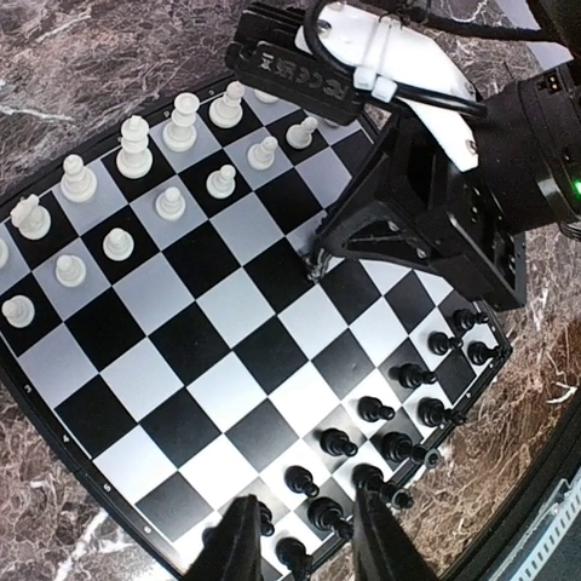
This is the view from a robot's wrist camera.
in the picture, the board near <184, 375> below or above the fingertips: above
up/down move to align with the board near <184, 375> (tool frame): down: 0.04m
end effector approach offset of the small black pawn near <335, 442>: 0.11m
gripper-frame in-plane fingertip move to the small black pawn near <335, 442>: right: 0.02m, down: 0.08m
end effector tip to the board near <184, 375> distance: 0.13m
